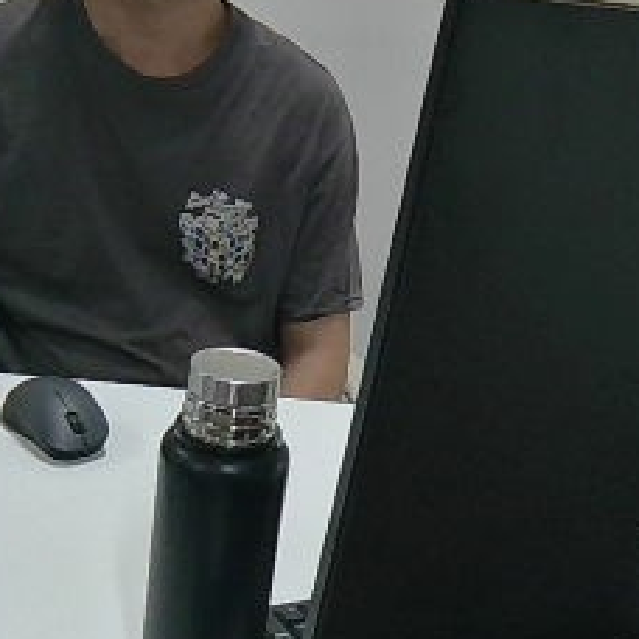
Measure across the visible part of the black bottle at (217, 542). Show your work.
True size ≈ 6.7 cm
Opposite edges: (153, 536), (276, 549)
Size in pixels = √((276 - 153)² + (549 - 536)²) = 124 px
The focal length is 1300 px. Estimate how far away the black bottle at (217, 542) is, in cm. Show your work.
Depth = focal length × true size / size in pixels = 1300 × 6.7 / 124 = 70.2 cm
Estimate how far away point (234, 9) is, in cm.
134.5
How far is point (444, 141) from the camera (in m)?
0.448
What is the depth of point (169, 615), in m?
0.721
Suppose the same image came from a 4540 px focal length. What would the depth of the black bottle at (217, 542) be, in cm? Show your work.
Depth = focal length × true size / size in pixels = 4540 × 6.7 / 124 = 245.3 cm
